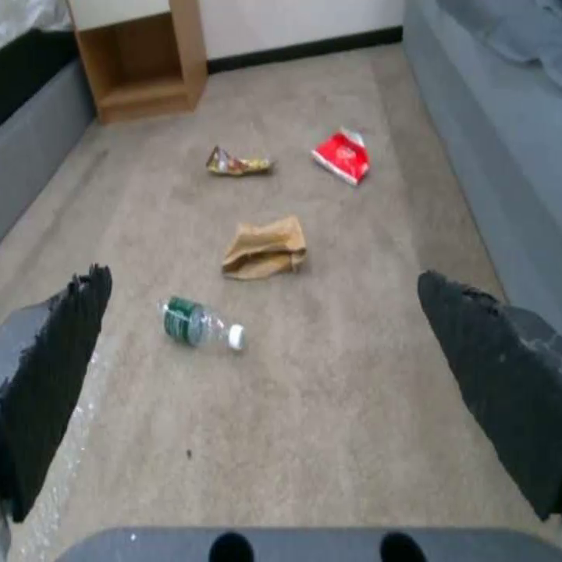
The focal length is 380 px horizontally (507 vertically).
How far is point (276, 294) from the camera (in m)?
0.77
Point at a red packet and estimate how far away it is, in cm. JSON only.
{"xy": [343, 157], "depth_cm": 99.5}
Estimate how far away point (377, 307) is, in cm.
69.6
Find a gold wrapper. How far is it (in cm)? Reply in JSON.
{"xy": [238, 163], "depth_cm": 111.9}
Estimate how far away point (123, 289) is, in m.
0.87
